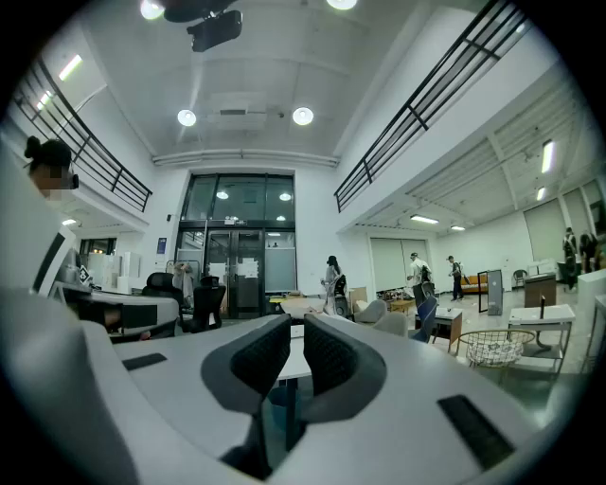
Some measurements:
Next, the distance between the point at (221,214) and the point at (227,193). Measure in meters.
~0.733 m

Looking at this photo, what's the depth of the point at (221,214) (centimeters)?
~387.7 cm

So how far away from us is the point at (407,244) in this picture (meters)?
~4.539 m

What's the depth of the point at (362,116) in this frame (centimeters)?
~266.0 cm

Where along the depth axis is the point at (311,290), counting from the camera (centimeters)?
~351.3 cm

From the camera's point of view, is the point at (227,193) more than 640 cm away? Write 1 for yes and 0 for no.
0

